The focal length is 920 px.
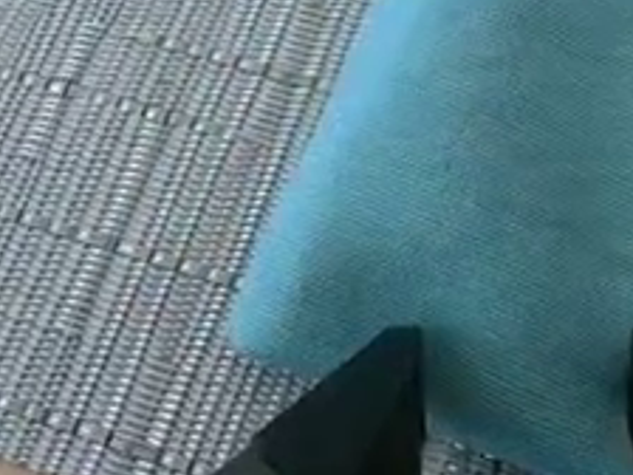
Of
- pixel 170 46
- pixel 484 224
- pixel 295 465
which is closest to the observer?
pixel 295 465

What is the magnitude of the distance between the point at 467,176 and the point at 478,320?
18 millimetres

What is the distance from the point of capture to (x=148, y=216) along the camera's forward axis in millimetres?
131

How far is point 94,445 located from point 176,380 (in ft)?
0.043

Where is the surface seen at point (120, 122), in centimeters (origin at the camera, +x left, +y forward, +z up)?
(2.8, 13.6, 1.7)

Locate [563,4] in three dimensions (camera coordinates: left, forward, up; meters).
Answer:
(-0.032, 0.114, 0.030)

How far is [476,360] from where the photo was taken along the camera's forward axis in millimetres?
108

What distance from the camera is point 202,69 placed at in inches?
5.35

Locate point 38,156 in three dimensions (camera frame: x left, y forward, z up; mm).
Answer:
(39, 137, 12)

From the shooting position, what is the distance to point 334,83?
13.1 centimetres

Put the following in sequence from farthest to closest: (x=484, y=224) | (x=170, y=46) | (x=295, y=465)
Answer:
(x=170, y=46) → (x=484, y=224) → (x=295, y=465)

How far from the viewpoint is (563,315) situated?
4.19 inches

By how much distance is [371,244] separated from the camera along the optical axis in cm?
11.2

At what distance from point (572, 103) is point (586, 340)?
0.030 m

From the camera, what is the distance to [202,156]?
132 mm

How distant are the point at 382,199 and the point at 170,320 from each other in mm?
35

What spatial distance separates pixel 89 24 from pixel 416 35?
0.053 m

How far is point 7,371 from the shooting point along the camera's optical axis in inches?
5.09

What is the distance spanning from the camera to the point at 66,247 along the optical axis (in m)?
0.132

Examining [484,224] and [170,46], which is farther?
[170,46]

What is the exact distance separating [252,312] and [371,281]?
17 mm

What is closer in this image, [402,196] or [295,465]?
[295,465]

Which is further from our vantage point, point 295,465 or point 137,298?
point 137,298
